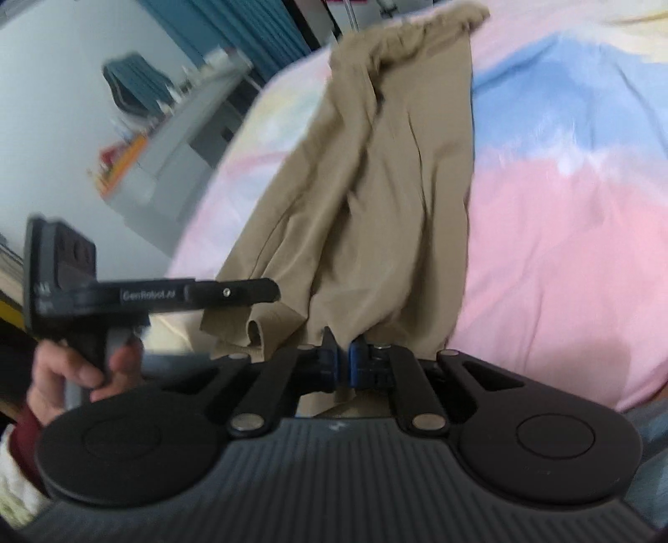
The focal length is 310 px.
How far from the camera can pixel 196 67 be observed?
170.1cm

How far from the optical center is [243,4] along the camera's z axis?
1.330 meters

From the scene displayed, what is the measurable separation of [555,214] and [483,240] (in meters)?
0.060

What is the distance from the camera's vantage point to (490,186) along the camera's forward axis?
0.222m

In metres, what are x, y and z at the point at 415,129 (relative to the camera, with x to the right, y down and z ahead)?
(0.076, -0.133, 0.288)

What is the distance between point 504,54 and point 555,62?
0.075 m

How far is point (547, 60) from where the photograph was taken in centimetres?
25.6

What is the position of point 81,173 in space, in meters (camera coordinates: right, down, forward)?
(-1.221, -0.412, 1.030)

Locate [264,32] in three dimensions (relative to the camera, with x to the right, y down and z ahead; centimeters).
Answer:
(-47.2, -141.9, 150.0)

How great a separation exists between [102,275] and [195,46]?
5.314 ft

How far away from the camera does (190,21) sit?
55.75 inches

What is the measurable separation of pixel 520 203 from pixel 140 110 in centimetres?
186.5

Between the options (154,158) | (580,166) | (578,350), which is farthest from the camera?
(154,158)

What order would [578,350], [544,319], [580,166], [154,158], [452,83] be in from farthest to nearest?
[154,158] > [452,83] > [580,166] > [544,319] > [578,350]

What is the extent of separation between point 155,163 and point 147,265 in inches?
22.01

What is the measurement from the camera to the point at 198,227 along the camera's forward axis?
0.504 metres

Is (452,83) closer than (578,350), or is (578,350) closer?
(578,350)

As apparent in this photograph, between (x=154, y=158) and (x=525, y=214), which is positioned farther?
(x=154, y=158)

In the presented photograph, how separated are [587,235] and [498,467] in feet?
0.614

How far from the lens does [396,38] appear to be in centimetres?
36.2

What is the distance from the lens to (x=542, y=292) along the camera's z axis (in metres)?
0.161

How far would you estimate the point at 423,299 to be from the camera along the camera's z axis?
187 mm

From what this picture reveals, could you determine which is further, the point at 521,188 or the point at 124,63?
the point at 124,63
